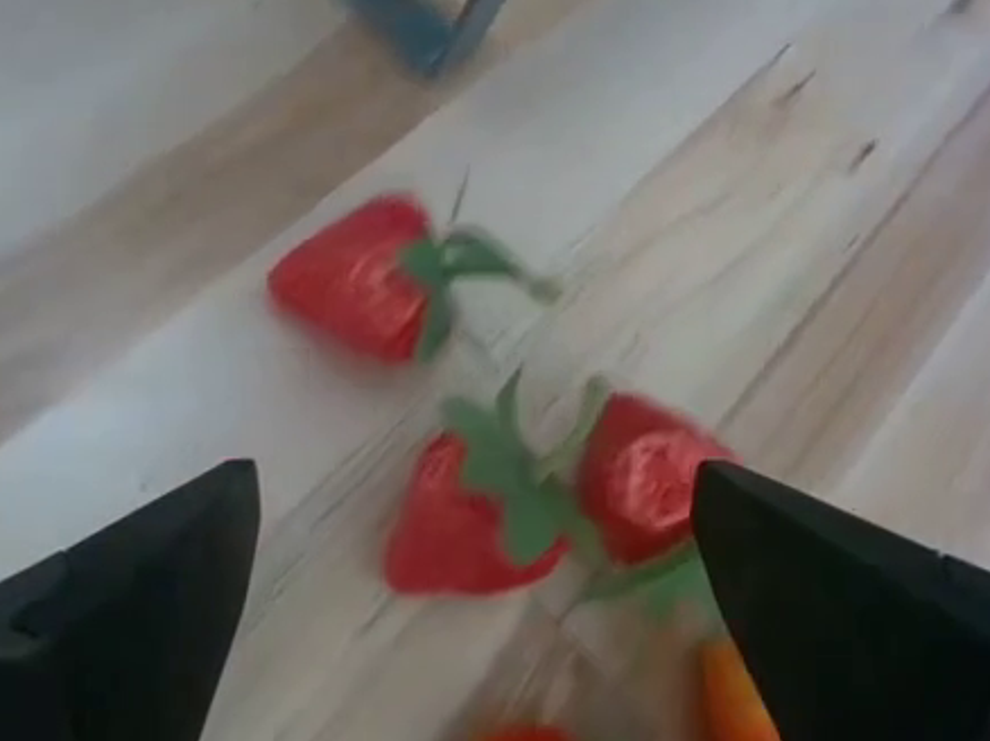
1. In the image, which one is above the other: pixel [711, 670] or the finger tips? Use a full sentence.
In the image, the finger tips are above pixel [711, 670].
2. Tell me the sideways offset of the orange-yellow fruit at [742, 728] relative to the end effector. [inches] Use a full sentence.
Measured sideways from the fingers, the position of the orange-yellow fruit at [742, 728] is 2.1 in right.
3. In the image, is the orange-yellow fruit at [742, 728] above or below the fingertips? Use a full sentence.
In the image, the orange-yellow fruit at [742, 728] is below the fingertips.
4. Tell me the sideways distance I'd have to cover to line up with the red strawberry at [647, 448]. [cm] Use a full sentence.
The horizontal offset in the image from the tool tip to the red strawberry at [647, 448] is 3.2 cm right.
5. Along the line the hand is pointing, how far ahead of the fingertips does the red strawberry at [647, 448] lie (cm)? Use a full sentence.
In the gripper's forward direction, the gap from the tips to the red strawberry at [647, 448] measures 2.8 cm.
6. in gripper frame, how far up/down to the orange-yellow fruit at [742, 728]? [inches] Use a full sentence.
The gripper's vertical error to the orange-yellow fruit at [742, 728], expressed in its own frame, is 2.4 in down.
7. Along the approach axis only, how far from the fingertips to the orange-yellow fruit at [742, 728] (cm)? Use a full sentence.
For the fingertips to be even with the orange-yellow fruit at [742, 728], the arm must advance 1.5 cm.
